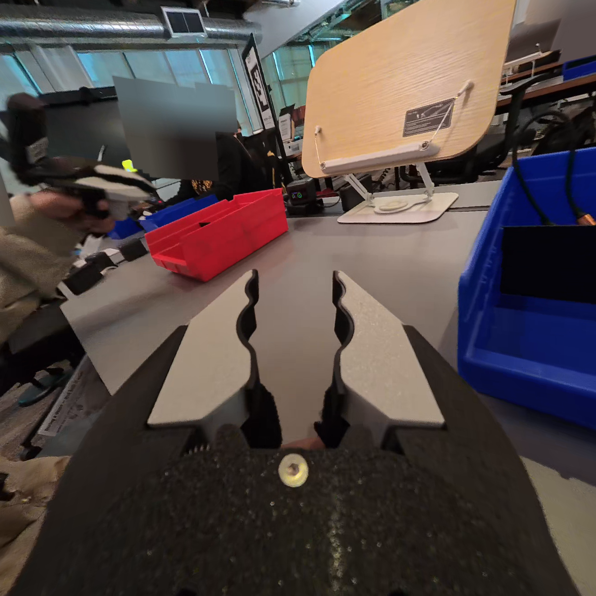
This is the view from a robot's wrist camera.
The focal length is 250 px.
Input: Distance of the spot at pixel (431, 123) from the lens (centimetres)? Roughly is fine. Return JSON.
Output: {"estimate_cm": 39}
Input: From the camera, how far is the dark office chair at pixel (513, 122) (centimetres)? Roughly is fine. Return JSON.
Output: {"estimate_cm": 120}
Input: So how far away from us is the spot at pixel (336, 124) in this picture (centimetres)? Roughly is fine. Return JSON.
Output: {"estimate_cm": 50}
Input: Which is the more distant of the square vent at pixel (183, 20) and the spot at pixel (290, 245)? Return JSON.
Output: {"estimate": "square vent at pixel (183, 20)"}
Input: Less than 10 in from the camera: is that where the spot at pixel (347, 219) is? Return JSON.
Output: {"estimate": false}
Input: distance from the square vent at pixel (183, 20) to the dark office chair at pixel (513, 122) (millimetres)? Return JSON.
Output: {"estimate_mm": 5329}
